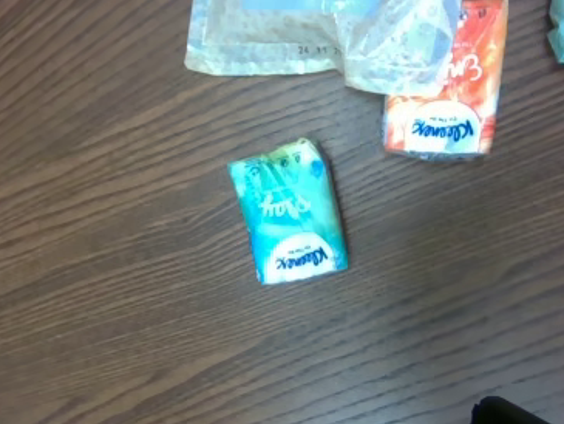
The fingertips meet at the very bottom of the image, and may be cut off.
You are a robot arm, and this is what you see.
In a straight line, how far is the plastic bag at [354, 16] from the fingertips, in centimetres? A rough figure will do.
22 cm
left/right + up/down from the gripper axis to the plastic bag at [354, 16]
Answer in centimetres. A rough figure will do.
right by 6 cm, up by 7 cm
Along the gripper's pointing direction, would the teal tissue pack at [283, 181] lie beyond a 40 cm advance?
no
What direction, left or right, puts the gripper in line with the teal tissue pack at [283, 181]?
right
